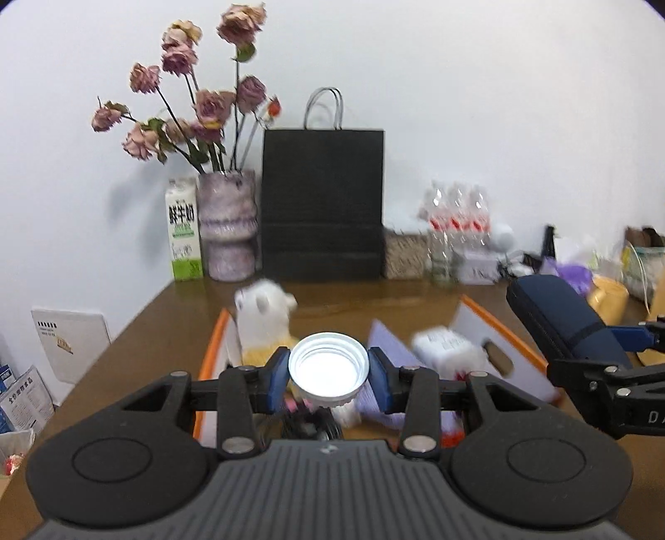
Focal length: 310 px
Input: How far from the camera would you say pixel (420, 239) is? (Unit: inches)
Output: Pixel (420, 239) sits about 26.0 inches away.
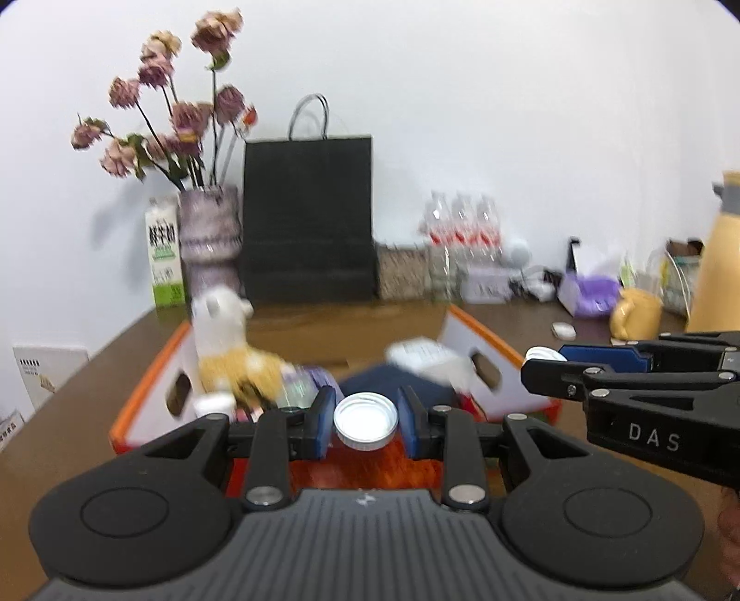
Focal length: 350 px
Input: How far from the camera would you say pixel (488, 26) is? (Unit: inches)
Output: Pixel (488, 26) sits about 24.3 inches away.
